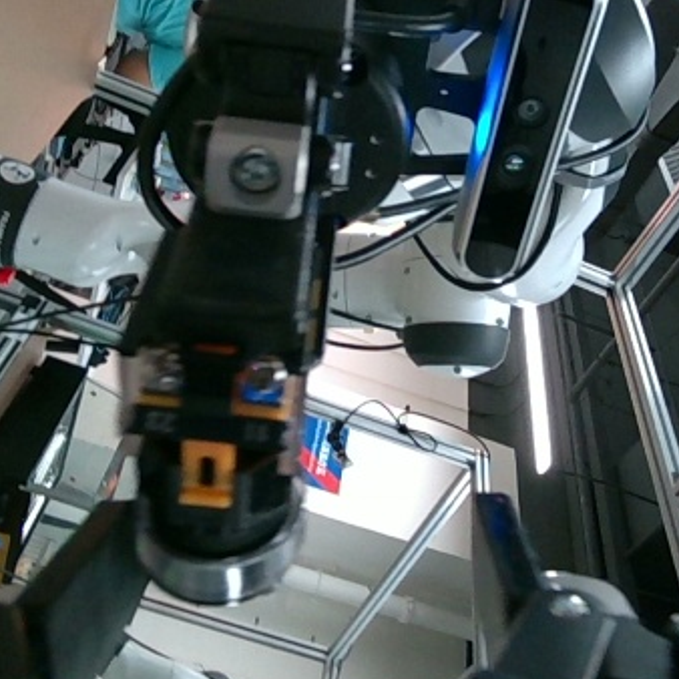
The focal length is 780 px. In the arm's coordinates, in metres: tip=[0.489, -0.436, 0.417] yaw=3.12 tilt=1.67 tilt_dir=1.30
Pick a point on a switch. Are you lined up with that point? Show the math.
Switch: at (209, 487)
Spot straight below the gripper: left of the image
Gap right in the image ≈ 0.021 m
Gap up in the image ≈ 0.022 m
Image right, in the arm's axes = (cos(yaw), sin(yaw)) = (cos(3.12), sin(3.12)) = (-1.000, 0.022)
Image up, in the arm's axes = (-sin(yaw), cos(yaw)) = (-0.022, -1.000)
Move = gap right × image right + gap up × image up = 0.021 × (-1.000, 0.022) + 0.022 × (-0.022, -1.000) = (-0.021, -0.022) m
New position = tip + move = (0.489, -0.436) + (-0.021, -0.022) = (0.468, -0.458) m
Length of the move = √((-0.021)² + (-0.022)²) = 0.030 m
Lined up (within 0.02 m)? 0.030 ≥ 0.02, so no
